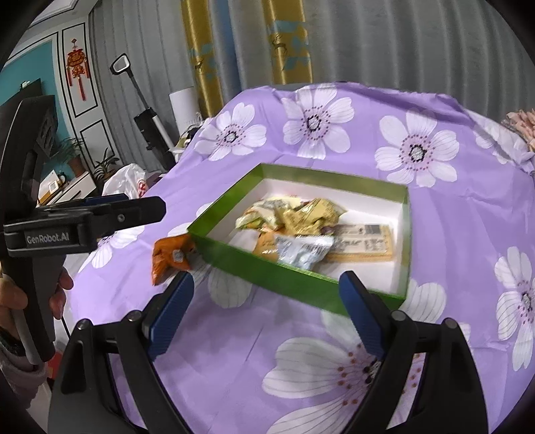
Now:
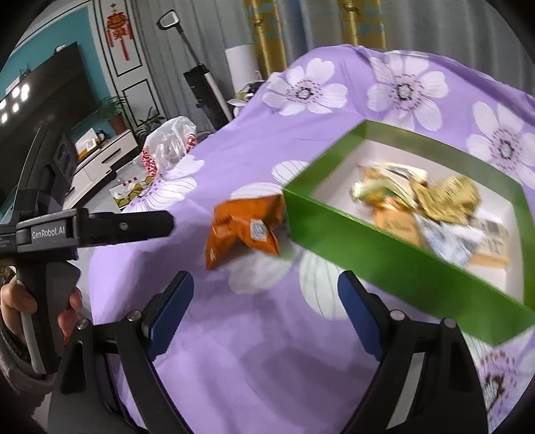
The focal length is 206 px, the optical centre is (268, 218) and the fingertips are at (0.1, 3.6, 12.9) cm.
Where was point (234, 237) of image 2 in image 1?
[165, 261]
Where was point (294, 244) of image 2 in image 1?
[206, 264]
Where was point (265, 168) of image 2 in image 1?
[192, 211]
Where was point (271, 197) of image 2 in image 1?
[185, 234]
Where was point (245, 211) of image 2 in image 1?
[170, 245]
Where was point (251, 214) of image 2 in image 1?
[174, 247]
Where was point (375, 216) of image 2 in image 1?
[259, 238]
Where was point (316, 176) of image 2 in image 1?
[217, 215]
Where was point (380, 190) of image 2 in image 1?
[255, 220]
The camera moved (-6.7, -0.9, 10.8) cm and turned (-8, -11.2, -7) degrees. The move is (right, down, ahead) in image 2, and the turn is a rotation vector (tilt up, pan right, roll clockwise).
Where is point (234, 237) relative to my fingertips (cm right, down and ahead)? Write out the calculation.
Match in image 1: (165, 261)
Lens distortion: too large to triangulate
Estimated depth ≈ 18.8 cm
Right of the camera = (x - centre x) * depth / focal length = (234 - 268) * 18.8 / 206 = -3.1 cm
Down from the camera = (y - centre y) * depth / focal length = (237 - 218) * 18.8 / 206 = 1.7 cm
Offset = (right, down, depth) - fingertips = (-3.1, 1.7, 18.8) - (0.1, 3.6, 12.9) = (-3.2, -1.9, 5.9) cm
Between the fingers? no
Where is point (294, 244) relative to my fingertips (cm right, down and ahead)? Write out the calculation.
Match in image 1: (206, 264)
Lens distortion: too large to triangulate
Estimated depth ≈ 21.1 cm
Right of the camera ≈ 2.6 cm
Down from the camera ≈ 2.8 cm
Offset = (right, down, depth) - fingertips = (2.6, 2.8, 21.1) - (0.1, 3.6, 12.9) = (2.5, -0.8, 8.2) cm
Between the fingers? no
